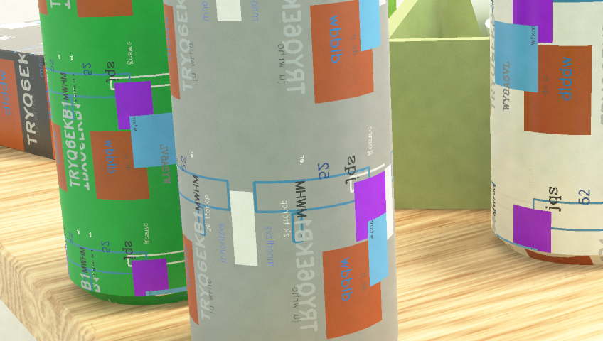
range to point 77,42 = 382 mm.
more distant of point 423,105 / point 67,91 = Point 423,105.
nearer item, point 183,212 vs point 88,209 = Point 183,212.
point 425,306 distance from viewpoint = 394 mm.
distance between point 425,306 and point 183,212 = 102 mm.
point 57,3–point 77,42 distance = 15 mm.
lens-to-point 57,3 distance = 383 mm.
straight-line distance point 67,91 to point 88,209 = 43 mm.
